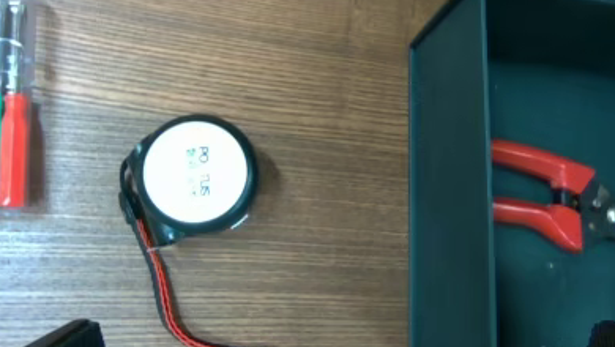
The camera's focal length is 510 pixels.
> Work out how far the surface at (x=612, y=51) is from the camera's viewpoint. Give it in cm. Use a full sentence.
From where the picture was taken, the surface at (x=612, y=51) is about 28.1 centimetres away.
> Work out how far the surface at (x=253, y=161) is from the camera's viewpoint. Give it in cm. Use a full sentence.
From where the picture was taken, the surface at (x=253, y=161) is about 23.2 centimetres away.
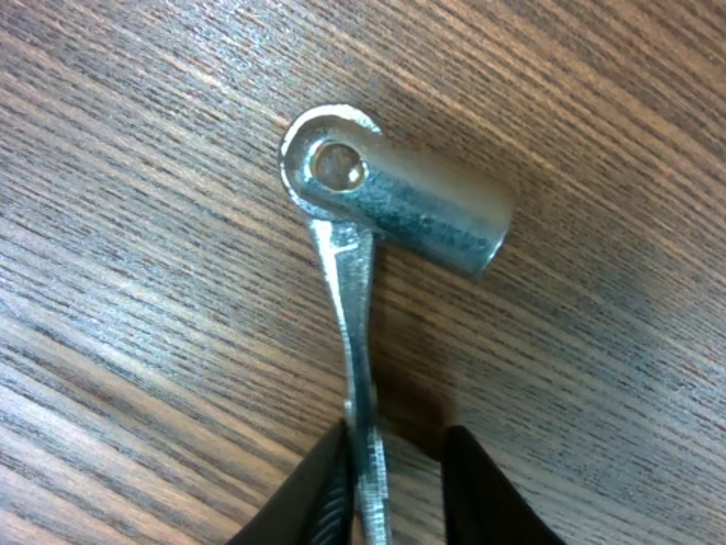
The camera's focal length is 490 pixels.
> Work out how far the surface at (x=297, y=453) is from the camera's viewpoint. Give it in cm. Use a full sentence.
From where the picture was taken, the surface at (x=297, y=453) is about 9.9 centimetres away.
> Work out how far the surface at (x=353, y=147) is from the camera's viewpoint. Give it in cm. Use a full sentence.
From where the picture was taken, the surface at (x=353, y=147) is about 7.3 centimetres away.
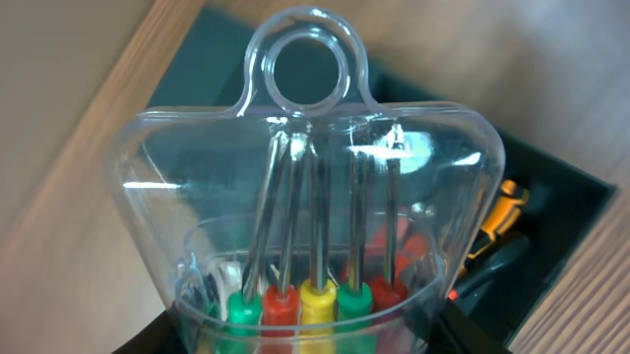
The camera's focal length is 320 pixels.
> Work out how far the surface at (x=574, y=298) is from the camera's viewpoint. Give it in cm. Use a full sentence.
From where the picture was taken, the surface at (x=574, y=298) is about 27.7 centimetres away.
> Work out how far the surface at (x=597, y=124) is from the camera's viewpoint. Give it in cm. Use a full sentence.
From where the picture was taken, the surface at (x=597, y=124) is about 27.9 centimetres away.
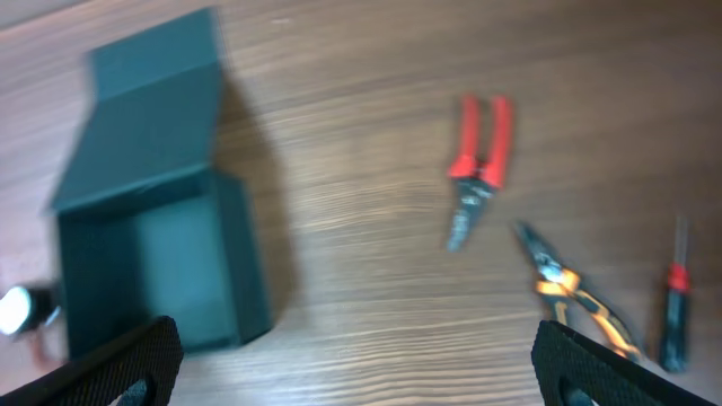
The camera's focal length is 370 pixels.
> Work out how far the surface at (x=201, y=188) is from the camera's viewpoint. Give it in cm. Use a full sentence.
From where the picture was taken, the surface at (x=201, y=188) is about 41.4 centimetres away.
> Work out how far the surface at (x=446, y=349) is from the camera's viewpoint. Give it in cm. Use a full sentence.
From where the picture was taken, the surface at (x=446, y=349) is about 38.2 centimetres away.
